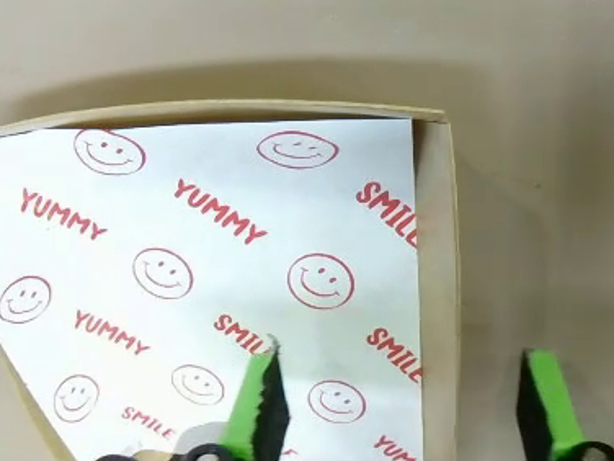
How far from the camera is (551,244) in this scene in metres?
0.136

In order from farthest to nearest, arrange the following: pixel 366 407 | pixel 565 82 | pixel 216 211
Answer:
pixel 366 407 → pixel 216 211 → pixel 565 82

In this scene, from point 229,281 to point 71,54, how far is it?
73 mm

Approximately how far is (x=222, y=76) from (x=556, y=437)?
10.6cm

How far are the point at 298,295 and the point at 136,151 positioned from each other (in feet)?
0.180

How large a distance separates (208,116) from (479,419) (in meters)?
0.115

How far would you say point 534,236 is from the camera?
5.34 inches

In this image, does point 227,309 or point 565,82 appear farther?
point 227,309

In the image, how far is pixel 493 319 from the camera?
0.487 ft

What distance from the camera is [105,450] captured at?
19.4cm

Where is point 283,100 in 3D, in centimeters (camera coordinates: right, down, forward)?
(-0.6, -2.9, 13.1)

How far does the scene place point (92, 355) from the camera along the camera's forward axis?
0.176 metres

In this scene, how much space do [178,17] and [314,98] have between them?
38mm

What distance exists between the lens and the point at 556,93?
0.119 metres

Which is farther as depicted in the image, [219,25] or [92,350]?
[92,350]

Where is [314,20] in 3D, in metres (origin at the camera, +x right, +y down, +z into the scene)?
(0.001, -0.046, 0.125)

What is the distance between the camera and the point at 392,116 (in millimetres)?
117

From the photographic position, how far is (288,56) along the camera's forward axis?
130 mm

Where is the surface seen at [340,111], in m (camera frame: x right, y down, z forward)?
(0.007, -0.024, 0.119)

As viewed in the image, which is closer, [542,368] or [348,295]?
[542,368]

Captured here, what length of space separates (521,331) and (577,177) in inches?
1.78

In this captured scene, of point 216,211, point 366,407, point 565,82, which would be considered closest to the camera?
point 565,82

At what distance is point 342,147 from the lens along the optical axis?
0.401 feet
